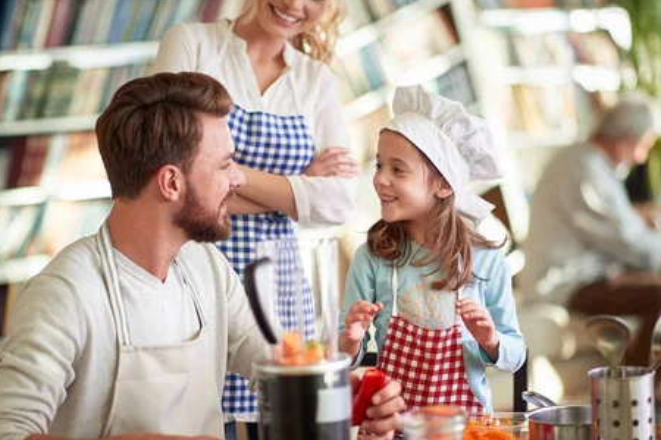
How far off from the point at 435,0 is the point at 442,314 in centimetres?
392

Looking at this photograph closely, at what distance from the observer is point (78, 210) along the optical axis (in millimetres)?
5440

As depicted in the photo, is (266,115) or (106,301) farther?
(266,115)

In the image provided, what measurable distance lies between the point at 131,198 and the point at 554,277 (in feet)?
12.1

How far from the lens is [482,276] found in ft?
7.64

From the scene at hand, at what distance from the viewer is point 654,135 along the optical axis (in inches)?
252

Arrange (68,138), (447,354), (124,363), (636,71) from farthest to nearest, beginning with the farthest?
(636,71)
(68,138)
(447,354)
(124,363)

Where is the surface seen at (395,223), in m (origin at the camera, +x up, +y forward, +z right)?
(-0.01, 2.40, 0.12)

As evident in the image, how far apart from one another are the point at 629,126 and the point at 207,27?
3.19 meters

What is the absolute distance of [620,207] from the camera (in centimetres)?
546

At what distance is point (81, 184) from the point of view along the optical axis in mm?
5449

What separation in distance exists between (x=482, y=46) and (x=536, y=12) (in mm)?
454

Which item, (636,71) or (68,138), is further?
(636,71)

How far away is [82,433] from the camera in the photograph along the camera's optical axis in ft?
6.10

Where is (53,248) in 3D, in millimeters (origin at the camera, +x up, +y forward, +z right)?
(-122, 5410, -1180)

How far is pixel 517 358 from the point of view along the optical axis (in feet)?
7.27

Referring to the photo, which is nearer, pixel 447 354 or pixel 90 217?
pixel 447 354

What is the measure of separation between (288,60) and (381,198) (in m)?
0.57

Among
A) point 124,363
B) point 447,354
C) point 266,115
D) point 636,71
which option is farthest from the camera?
point 636,71

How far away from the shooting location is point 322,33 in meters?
2.91

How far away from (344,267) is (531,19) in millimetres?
1798

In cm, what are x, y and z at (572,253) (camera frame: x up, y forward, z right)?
(-14, 542, 104)

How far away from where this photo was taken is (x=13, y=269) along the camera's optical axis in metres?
5.35
